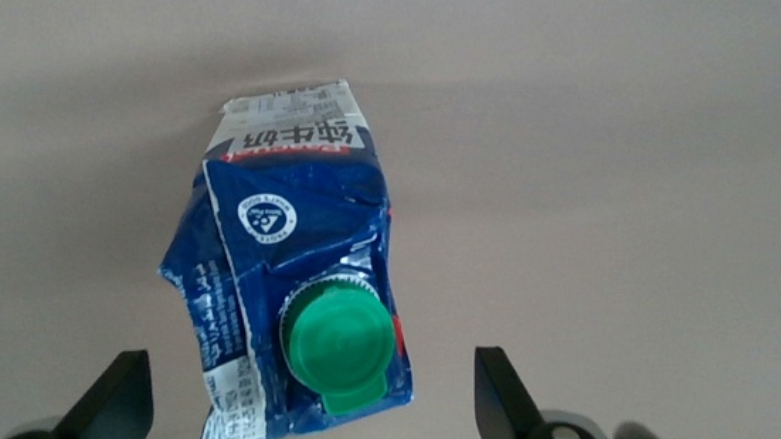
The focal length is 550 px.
What is the distance that the fingertips are from the milk? Answer in millimeters.
Answer:
Straight-line range from the fingertips to the milk: 37 millimetres.
To get my fingers lined up with the green cap, which way and how far do I move sideways? Answer in millimeters.
Answer:
The side-to-side move that centers the gripper on the green cap is 7 millimetres right.
In the wrist camera image, does the gripper need to move up or down to point straight at the green cap?
Answer:
For the fingers to point right at the green cap, the wrist-cam view says move up.
